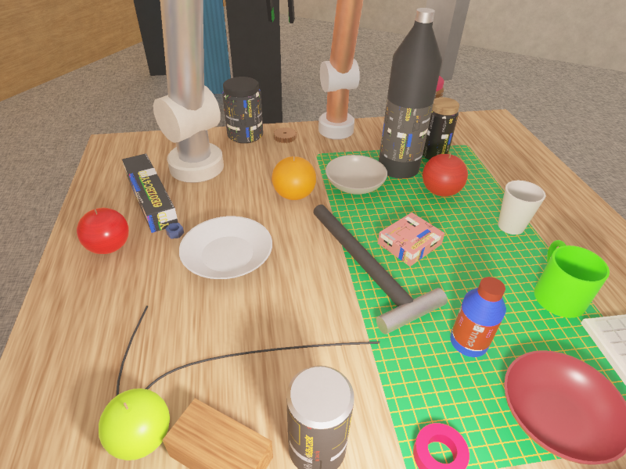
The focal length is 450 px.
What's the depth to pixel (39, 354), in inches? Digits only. 23.5
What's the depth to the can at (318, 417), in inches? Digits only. 16.3
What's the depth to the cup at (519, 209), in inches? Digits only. 29.8
